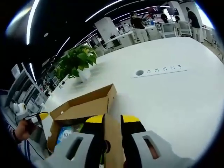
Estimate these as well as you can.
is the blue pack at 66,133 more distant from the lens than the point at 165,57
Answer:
No
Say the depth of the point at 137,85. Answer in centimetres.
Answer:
Around 29.5 centimetres
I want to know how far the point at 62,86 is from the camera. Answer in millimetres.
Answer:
Around 937 millimetres
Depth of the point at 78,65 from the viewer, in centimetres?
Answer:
Around 47.8 centimetres
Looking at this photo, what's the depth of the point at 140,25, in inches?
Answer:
Around 66.4 inches
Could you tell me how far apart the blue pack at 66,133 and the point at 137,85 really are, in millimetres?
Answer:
Around 364 millimetres
